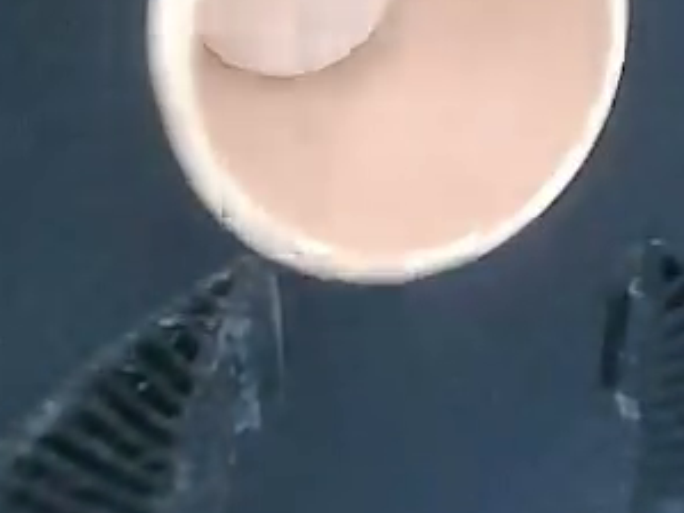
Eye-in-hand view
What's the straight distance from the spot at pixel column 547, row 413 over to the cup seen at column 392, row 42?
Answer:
Roughly 14 cm.
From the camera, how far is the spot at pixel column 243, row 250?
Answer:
28 cm, roughly.
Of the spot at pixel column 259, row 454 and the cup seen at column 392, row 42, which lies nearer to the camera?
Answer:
The cup seen at column 392, row 42, I think.
